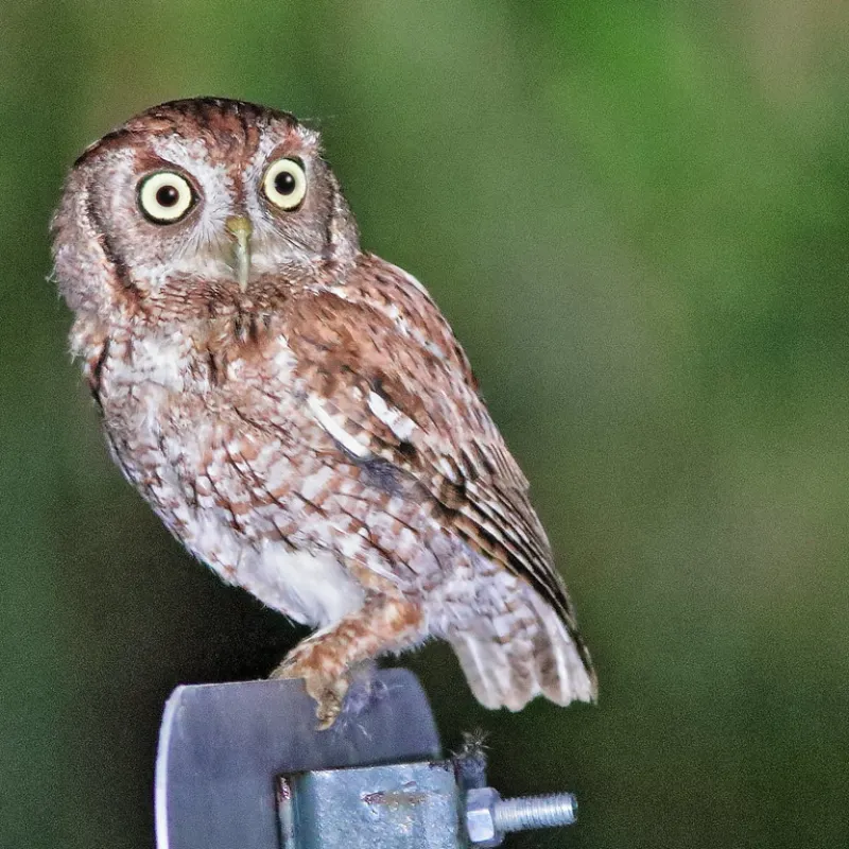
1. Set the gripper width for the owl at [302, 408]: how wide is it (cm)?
Around 10 cm
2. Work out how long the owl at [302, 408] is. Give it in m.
Around 0.21 m
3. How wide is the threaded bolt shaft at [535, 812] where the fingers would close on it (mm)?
Around 9 mm
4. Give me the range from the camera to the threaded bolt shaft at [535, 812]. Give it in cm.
Around 43 cm
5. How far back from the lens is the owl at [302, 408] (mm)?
Around 464 mm
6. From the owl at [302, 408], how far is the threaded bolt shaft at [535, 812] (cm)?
Around 13 cm
